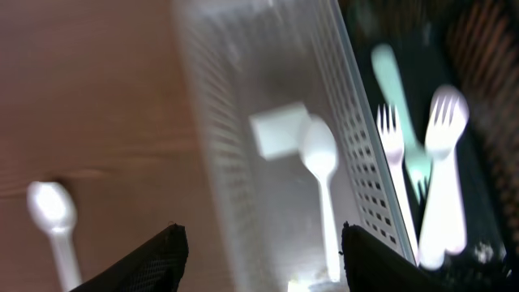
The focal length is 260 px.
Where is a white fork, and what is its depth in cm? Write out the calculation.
Pixel: (390, 130)
Opposite edges: (384, 105), (417, 263)
Apparent span = √((417 − 384)² + (263 − 105)²) = 161 px
Physical span ≈ 15.8 cm
Depth = focal length × physical span / apparent span = 260 × 15.8 / 161 = 25.5 cm
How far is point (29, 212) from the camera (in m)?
0.325
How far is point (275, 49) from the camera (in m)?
0.303
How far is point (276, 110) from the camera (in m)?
0.296
